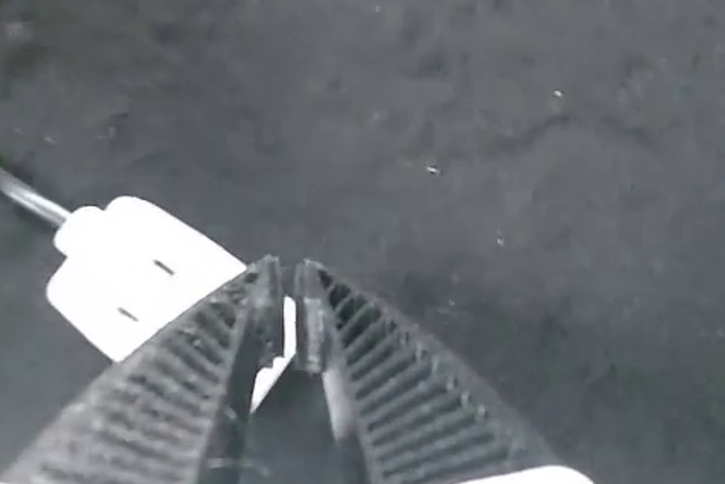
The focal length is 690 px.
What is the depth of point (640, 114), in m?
0.162
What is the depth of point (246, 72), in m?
0.166
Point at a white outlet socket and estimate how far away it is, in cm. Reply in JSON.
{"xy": [128, 273], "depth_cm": 15.4}
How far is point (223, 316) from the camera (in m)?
0.113
